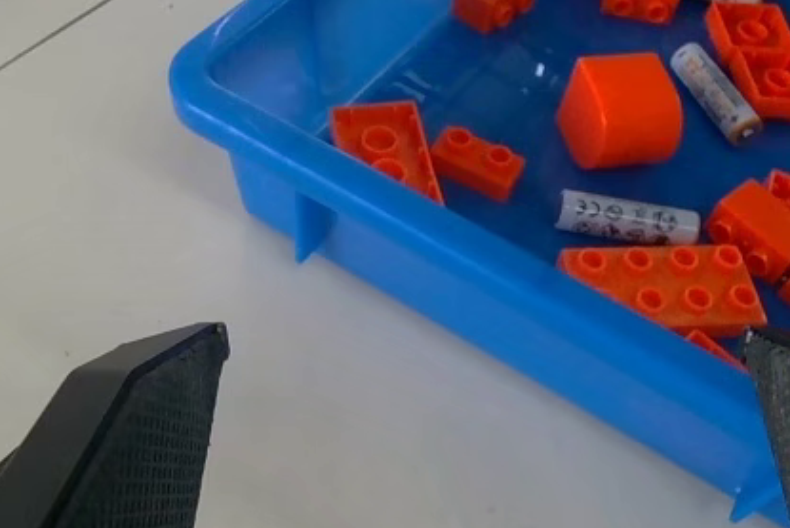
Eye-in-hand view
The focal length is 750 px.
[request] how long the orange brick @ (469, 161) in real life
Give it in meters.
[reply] Approx. 0.029 meters.
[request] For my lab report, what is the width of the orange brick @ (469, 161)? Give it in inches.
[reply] Approx. 0.7 inches.
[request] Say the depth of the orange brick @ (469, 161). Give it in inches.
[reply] Approx. 9.9 inches.
